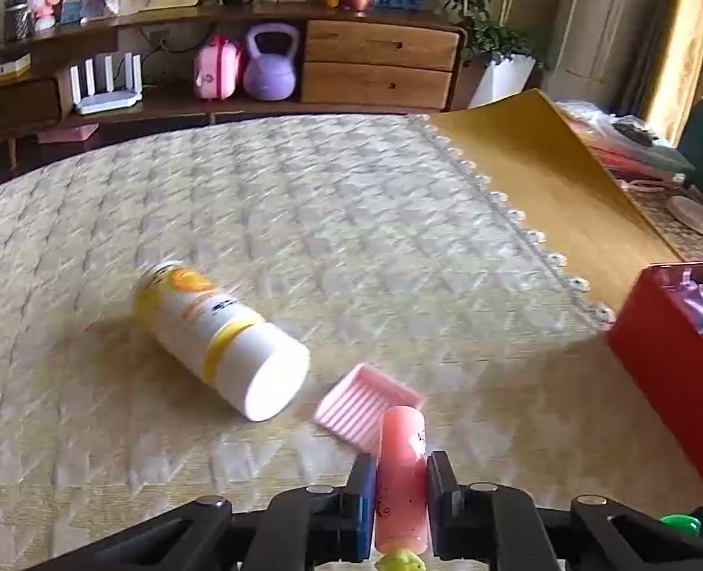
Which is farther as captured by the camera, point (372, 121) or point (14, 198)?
point (372, 121)

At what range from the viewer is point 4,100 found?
1.333 metres

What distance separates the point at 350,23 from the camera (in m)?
1.436

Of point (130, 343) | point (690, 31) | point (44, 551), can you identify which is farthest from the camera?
point (690, 31)

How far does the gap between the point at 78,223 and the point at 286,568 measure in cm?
40.3

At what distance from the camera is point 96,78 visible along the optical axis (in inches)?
60.24

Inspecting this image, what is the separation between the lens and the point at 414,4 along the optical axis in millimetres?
1673

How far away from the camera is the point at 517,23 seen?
63.00 inches

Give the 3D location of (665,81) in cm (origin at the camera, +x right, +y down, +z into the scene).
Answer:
(100.3, -71.5, 131.0)

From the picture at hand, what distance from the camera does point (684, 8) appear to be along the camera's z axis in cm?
115.1

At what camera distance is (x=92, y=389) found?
0.835 ft

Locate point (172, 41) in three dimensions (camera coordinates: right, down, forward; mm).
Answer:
(-688, -935, 1643)

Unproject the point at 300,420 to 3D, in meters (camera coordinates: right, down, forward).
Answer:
(-0.027, 0.069, 0.251)

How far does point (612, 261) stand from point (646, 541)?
39.3cm

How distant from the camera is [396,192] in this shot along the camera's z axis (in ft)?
1.492

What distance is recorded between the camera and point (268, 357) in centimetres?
22.6

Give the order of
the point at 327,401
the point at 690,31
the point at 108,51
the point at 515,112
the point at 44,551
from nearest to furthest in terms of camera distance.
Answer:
the point at 44,551 → the point at 327,401 → the point at 515,112 → the point at 690,31 → the point at 108,51

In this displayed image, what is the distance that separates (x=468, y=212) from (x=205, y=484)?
12.82 inches

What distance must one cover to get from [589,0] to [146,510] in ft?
6.141

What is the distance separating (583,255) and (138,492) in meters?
0.386

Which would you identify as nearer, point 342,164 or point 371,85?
point 342,164

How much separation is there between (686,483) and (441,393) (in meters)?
0.161
